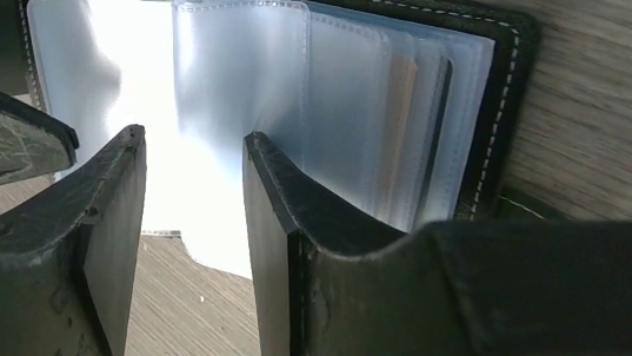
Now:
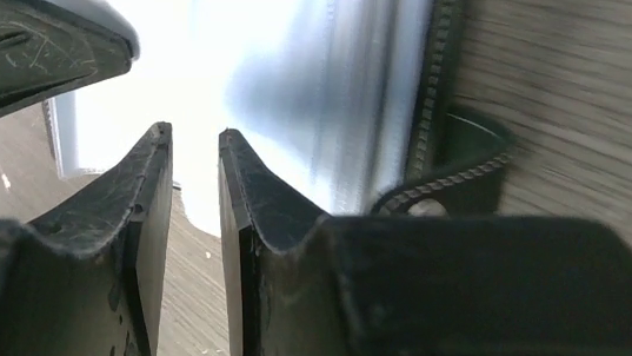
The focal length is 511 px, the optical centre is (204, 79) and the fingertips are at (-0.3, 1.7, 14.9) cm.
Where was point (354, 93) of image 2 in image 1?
[382, 171]
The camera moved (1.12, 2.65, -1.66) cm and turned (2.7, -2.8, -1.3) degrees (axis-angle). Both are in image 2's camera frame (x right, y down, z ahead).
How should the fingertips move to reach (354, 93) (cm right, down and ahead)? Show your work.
Match in image 1: (382, 171)
Lens distortion: small
Corrected for the turn = (382, 171) rotated by (-2.7, 2.8, 1.3) degrees = (410, 202)
Parallax in y = 202 − 93 = 109 px
Pixels from centre = 202 − 79 = 123 px
Depth = (focal length × move down − pixels from centre × move ahead) / parallax = (511 × 2.65 − 123 × (-1.66)) / 109 = (1354.15 − (-204.18)) / 109 = 1558.33 / 109 = 14.3 cm
Right of the camera = (x − centre x) × depth / focal length = (354 − 204) × 14.3 / 511 = 4.2 cm
Down from the camera = (y − centre y) × depth / focal length = (93 − 79) × 14.3 / 511 = 0.4 cm
Offset = (right, down, depth) − fingertips = (4.2, 0.4, 14.3) − (-0.3, 1.7, 14.9) = (4.5, -1.3, -0.6) cm
Between the fingers? maybe
